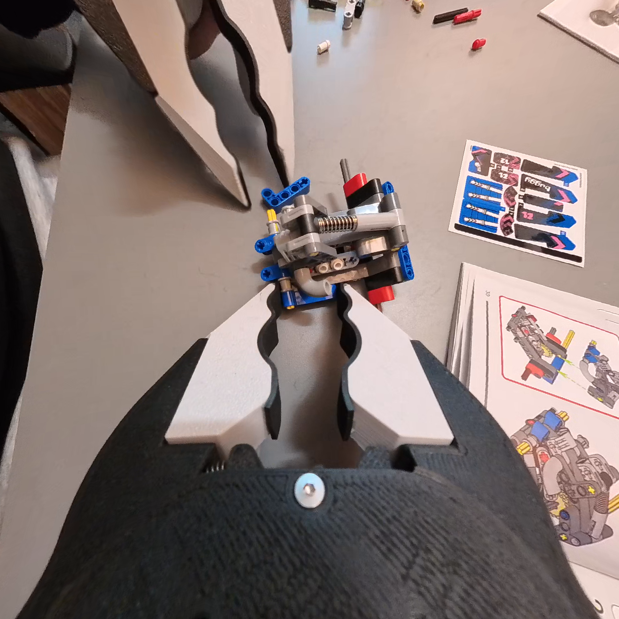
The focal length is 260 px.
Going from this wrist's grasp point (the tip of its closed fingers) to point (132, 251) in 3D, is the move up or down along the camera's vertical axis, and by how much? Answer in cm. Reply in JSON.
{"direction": "up", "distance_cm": 2.1}

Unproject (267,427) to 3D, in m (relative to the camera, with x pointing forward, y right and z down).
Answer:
(0.072, -0.012, 0.033)

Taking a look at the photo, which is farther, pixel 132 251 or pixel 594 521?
pixel 132 251

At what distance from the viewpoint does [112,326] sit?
5.81 inches

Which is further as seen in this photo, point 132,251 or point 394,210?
point 132,251

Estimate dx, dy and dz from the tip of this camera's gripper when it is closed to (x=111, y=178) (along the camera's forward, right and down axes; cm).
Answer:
(2.2, -13.3, -7.4)

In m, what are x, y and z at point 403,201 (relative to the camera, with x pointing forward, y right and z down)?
(0.174, 0.063, -0.072)

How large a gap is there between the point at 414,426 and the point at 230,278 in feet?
0.418

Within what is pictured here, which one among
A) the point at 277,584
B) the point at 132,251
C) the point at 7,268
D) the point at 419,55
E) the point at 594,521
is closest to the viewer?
the point at 277,584

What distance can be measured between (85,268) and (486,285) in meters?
0.242

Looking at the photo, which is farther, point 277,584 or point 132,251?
point 132,251

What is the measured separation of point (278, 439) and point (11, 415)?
0.613 feet

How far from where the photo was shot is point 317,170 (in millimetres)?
180

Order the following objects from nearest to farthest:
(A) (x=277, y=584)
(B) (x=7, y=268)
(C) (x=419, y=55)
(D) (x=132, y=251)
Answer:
(A) (x=277, y=584) < (D) (x=132, y=251) < (B) (x=7, y=268) < (C) (x=419, y=55)

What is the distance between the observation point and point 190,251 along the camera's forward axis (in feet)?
0.530

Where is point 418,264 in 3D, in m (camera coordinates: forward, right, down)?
(0.162, 0.068, -0.028)

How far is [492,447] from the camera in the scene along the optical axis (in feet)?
0.198

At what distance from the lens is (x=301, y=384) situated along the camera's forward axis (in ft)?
0.463

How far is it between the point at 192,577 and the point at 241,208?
6.74 inches

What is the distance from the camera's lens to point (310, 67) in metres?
0.206

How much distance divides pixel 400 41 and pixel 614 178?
19.3cm

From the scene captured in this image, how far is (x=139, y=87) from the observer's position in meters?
0.197

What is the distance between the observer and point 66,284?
0.504 feet

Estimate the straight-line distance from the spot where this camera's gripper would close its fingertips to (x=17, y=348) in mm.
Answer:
207

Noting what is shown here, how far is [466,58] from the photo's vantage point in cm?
21.2

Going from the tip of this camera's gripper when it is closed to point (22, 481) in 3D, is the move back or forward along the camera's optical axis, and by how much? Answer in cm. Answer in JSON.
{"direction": "back", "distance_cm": 2.7}
